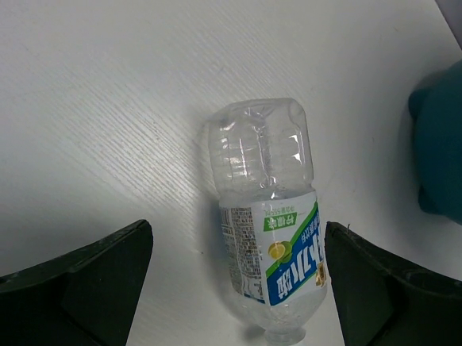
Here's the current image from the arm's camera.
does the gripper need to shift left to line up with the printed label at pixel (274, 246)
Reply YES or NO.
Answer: NO
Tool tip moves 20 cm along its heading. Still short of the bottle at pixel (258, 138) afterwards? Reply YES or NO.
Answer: NO
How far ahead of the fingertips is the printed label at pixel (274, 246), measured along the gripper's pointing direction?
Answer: 2.1 cm
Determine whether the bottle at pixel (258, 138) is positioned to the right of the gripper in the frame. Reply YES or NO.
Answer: YES
